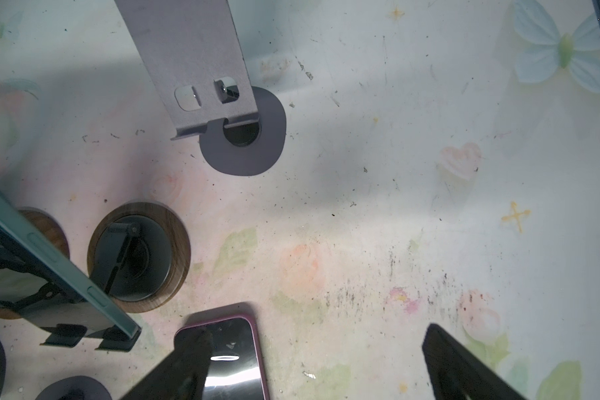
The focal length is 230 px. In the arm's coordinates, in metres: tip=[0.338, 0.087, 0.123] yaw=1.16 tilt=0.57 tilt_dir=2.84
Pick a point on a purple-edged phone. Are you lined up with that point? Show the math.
Purple-edged phone: pixel (236, 379)
Where the gripper would land: (320, 281)
Error right in the image: about -0.073 m
Error up in the image: about -0.075 m
Image right, in the arm's axes = (cos(yaw), sin(yaw)) = (cos(1.16), sin(1.16)) = (0.399, 0.917)
Image up, in the arm's axes = (-sin(yaw), cos(yaw)) = (-0.917, 0.399)
Move = error right * image right + error up * image up = -0.073 * (0.399, 0.917) + (-0.075) * (-0.917, 0.399) = (0.040, -0.097) m
Goal = tip + move = (0.338, 0.087) + (0.040, -0.097) = (0.378, -0.010) m
Distance to move = sqrt(0.040^2 + (-0.097)^2) = 0.105 m
Lined up (within 0.02 m)? 0.105 >= 0.02, so no
